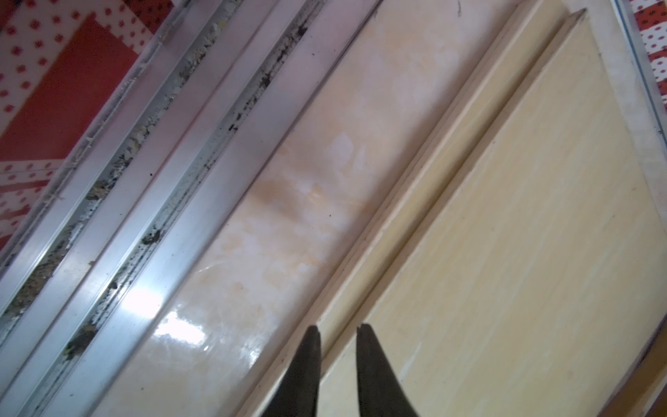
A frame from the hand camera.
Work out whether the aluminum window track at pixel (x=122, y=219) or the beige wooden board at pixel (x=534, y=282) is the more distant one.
beige wooden board
